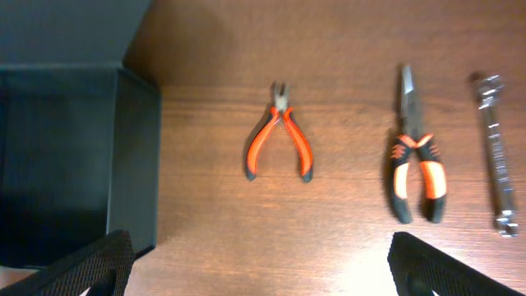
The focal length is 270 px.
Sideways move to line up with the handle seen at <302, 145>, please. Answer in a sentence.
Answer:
The left-right offset of the handle seen at <302, 145> with respect to the end effector is 4 centimetres to the right.
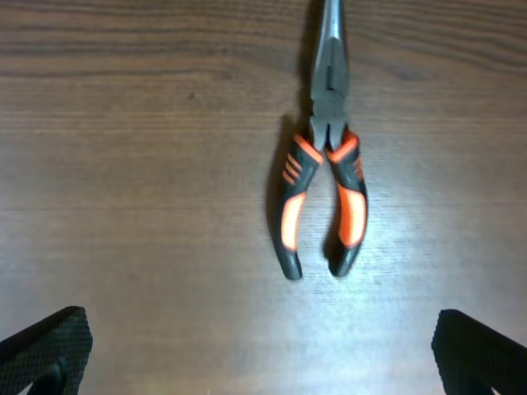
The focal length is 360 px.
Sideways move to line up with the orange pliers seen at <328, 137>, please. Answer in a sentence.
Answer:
The left-right offset of the orange pliers seen at <328, 137> with respect to the end effector is 3 centimetres to the right.
